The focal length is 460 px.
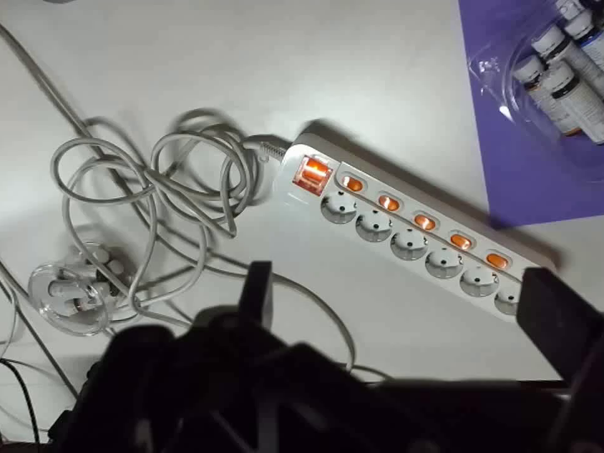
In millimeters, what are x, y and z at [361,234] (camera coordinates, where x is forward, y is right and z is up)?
(499, 65, -9)

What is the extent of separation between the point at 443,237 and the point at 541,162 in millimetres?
118

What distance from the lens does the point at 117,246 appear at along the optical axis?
2.145ft

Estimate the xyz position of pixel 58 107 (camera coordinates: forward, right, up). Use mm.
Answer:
(562, -292, 142)

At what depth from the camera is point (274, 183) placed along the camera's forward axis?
489 mm

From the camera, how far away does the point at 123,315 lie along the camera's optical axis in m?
0.72

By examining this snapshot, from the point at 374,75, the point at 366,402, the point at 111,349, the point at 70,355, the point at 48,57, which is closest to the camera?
the point at 366,402

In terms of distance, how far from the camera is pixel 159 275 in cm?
66.0

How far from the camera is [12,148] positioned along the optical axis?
2.005ft

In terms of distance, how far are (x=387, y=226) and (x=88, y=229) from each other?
1.378ft

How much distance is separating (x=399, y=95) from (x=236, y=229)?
0.26 m

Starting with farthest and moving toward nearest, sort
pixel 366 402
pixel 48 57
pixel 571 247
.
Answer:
pixel 48 57, pixel 571 247, pixel 366 402

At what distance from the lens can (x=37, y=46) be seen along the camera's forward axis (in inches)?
20.91

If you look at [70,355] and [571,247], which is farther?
[70,355]

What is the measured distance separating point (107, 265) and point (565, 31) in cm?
60.5

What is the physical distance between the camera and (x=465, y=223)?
1.532ft

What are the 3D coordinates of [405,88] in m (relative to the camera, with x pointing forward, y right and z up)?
(0.446, 0.101, 0.134)

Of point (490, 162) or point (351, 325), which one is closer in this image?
point (490, 162)

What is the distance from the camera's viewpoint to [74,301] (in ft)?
2.17

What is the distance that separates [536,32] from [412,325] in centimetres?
35.6

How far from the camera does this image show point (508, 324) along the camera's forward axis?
54.6cm

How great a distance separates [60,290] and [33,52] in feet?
1.01
